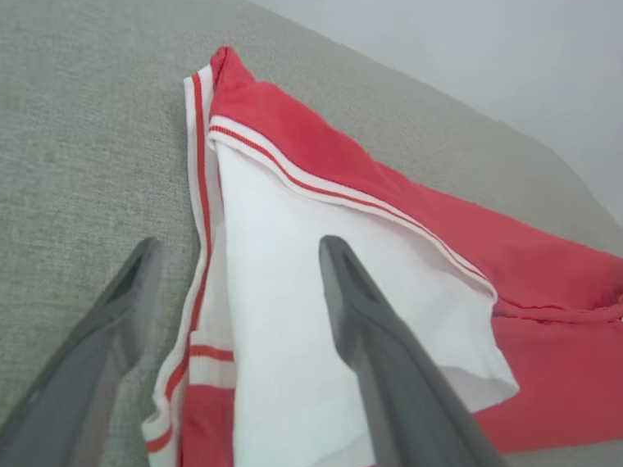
Q: which one is more distant point (306,380) or the garment near (530,269)
A: The garment near (530,269)
Q: which one is more distant point (619,179) or point (353,315)
A: Point (619,179)
Q: which one is more distant point (479,15) or point (64,31)
A: Point (479,15)
Q: which one is more distant point (69,82) or point (60,243)
A: Point (69,82)
Q: How far are point (619,179) and the garment near (530,269) from each other?
A: 38 in
